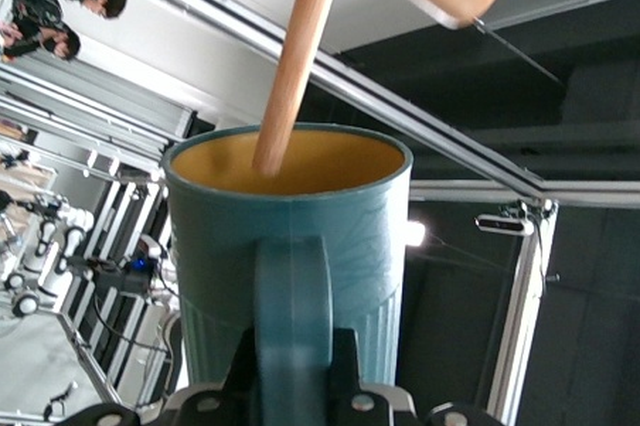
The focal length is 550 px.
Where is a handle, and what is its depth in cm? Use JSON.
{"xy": [292, 266], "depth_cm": 13.1}
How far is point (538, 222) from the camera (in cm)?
106.7
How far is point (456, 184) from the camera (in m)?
1.32
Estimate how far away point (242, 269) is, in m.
0.14
